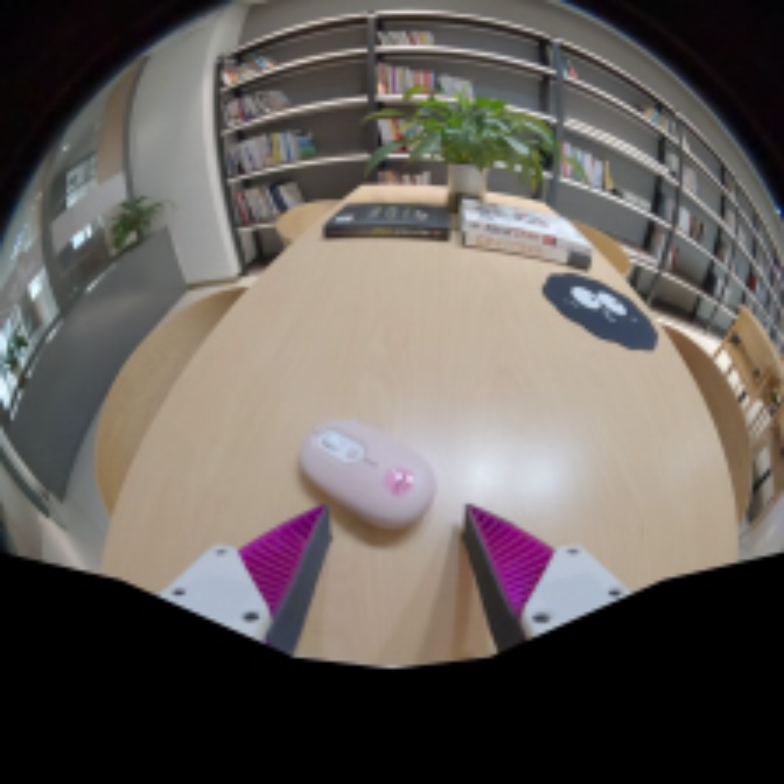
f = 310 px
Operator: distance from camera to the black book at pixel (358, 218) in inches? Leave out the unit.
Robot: 21.4
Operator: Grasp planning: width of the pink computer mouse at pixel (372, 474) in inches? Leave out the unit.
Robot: 2.1
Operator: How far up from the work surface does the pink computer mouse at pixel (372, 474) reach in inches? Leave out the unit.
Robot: 1.3
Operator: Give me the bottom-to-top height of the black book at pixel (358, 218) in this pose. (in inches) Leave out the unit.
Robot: 1.2
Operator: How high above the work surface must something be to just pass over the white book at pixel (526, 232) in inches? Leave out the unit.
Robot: 2.1
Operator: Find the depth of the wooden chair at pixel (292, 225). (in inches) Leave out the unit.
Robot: 31.2
